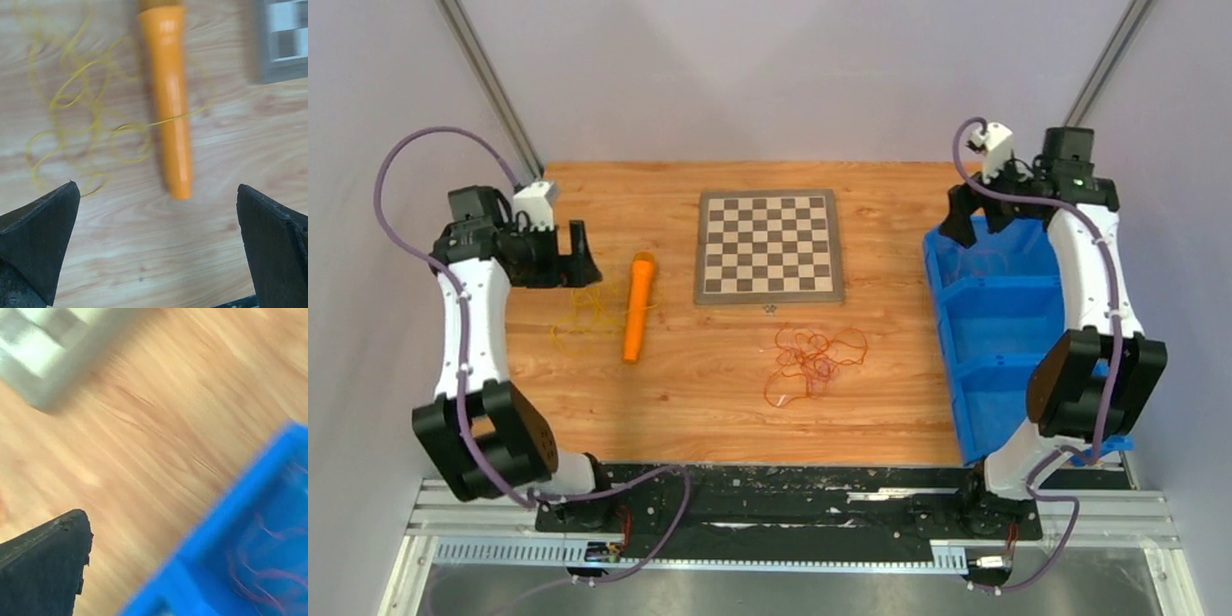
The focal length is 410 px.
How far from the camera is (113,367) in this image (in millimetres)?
394

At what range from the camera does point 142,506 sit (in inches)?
14.89

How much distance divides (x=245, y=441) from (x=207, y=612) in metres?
0.171

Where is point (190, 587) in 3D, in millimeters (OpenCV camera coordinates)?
(26, 85, 273)

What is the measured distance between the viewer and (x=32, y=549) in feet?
0.365

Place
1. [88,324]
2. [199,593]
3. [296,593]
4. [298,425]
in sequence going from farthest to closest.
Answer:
[88,324], [296,593], [298,425], [199,593]

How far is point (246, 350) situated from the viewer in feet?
1.233

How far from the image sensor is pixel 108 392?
0.392 meters

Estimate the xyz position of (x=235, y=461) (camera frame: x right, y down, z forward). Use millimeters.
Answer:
(76, -1, 369)

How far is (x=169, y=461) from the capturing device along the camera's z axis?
1.240 feet

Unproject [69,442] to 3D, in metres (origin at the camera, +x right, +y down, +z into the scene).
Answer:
(-0.076, -0.018, 0.394)

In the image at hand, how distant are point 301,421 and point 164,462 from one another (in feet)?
0.437

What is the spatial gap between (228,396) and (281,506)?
114 mm

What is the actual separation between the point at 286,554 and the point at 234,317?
22.7 centimetres

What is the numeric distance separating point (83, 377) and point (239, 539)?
8.09 inches

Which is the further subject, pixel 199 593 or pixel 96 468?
pixel 96 468

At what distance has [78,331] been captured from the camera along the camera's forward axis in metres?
0.375

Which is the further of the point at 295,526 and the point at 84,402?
the point at 84,402

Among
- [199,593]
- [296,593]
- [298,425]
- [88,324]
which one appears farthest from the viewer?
[88,324]

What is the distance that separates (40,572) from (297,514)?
0.935 feet

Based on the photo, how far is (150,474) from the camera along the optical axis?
380mm

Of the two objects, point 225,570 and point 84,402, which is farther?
point 84,402

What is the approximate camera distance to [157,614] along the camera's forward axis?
36.2 cm
